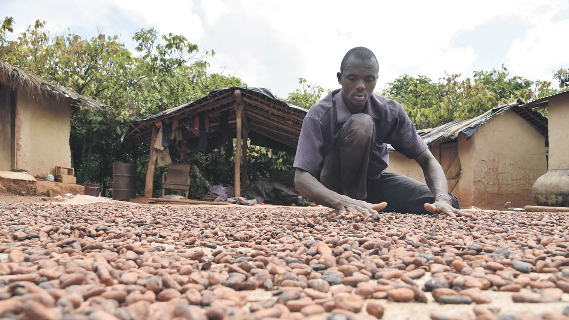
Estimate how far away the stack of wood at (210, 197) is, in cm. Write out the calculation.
Opposite edges: (200, 196), (217, 197)
Real span ≈ 33.1 cm
Span in pixels = √((217 − 200)² + (197 − 196)²) = 17 px
Focal length ≈ 360 px
Distance from the camera = focal length × real span ÷ span in pixels = 360 × 33.1 ÷ 17 = 700.9 cm
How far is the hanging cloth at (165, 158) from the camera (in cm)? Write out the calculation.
Opposite edges: (164, 147), (164, 166)
Real span ≈ 35.8 cm
Span in pixels = 166 − 147 = 19 px
Distance from the camera = focal length × real span ÷ span in pixels = 360 × 35.8 ÷ 19 = 678.3 cm
